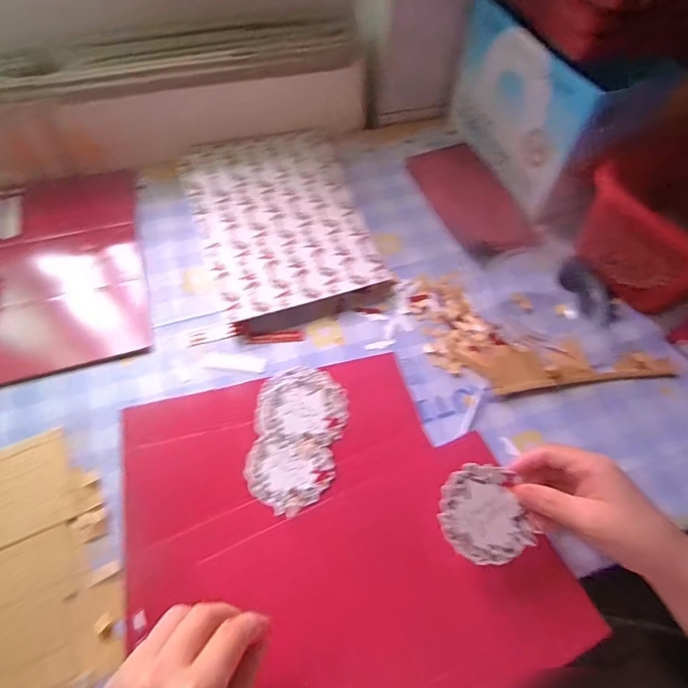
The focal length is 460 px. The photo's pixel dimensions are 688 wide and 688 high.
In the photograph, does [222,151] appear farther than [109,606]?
Yes

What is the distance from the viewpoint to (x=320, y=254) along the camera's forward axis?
0.50 m

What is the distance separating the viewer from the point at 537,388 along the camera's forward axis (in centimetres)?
43.6

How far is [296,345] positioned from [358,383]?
75mm

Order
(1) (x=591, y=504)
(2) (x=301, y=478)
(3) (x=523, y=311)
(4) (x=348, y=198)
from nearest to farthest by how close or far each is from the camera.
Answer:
(1) (x=591, y=504) → (2) (x=301, y=478) → (3) (x=523, y=311) → (4) (x=348, y=198)

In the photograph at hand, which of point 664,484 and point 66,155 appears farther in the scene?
point 66,155

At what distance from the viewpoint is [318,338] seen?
1.526ft

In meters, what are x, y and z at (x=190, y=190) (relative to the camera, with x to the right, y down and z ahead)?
(-0.183, -0.182, 0.547)

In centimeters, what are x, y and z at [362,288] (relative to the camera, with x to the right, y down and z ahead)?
(2.0, -6.0, 49.1)

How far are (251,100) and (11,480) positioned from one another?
20.28 inches

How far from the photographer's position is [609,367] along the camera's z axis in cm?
45.5

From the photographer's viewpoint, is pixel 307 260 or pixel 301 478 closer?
pixel 301 478

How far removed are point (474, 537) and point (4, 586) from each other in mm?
347

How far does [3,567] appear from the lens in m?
0.34

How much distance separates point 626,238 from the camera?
0.46 meters

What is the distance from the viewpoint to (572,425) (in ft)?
1.39

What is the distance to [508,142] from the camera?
55.5 centimetres

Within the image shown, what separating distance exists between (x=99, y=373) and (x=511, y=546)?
38.6 cm

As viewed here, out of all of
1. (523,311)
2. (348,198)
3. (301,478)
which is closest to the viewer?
(301,478)

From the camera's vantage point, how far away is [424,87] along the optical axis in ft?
2.07

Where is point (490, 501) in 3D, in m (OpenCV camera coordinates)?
(0.110, 0.119, 0.347)

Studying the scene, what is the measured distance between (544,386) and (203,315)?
13.48 inches

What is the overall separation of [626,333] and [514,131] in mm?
264
